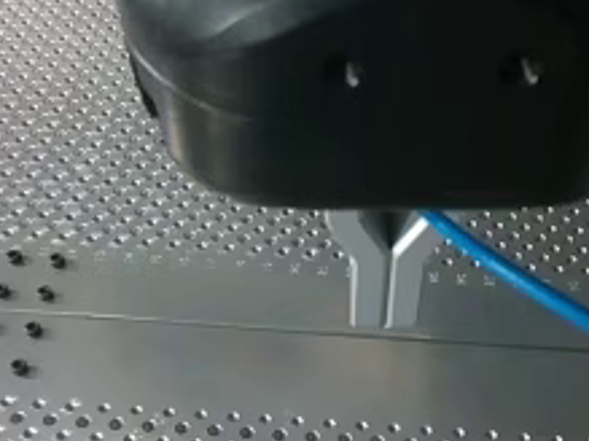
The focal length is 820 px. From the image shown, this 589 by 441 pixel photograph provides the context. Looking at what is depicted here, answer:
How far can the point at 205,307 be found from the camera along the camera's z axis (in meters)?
0.560

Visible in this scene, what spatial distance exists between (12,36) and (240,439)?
47.5cm

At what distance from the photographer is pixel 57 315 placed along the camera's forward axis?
0.555 metres

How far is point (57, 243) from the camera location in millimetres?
601

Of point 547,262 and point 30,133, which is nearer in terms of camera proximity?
point 547,262

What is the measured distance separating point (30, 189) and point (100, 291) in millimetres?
122

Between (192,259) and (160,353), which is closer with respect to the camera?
(160,353)

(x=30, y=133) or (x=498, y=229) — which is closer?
(x=498, y=229)

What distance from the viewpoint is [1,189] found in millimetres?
639

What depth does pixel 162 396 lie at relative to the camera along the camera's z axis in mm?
511

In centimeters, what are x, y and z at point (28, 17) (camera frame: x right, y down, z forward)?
(-25.1, -19.1, 80.0)

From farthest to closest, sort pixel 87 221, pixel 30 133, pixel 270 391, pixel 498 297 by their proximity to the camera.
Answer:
pixel 30 133 → pixel 87 221 → pixel 498 297 → pixel 270 391

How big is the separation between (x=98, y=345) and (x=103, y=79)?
28.8cm

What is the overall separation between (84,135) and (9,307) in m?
0.181

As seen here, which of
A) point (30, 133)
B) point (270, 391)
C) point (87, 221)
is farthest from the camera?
point (30, 133)

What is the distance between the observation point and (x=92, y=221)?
2.020 feet

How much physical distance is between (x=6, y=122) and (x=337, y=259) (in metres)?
0.306

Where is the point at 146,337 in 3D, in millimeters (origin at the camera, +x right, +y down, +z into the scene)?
(-98, 78, 543)

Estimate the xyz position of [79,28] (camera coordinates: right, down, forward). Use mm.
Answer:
(-201, -179, 790)

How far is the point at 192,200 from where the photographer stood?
2.084 feet

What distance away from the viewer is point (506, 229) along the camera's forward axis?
616 mm

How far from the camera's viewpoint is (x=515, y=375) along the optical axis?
1.728ft

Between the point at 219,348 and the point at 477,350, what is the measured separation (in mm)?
173
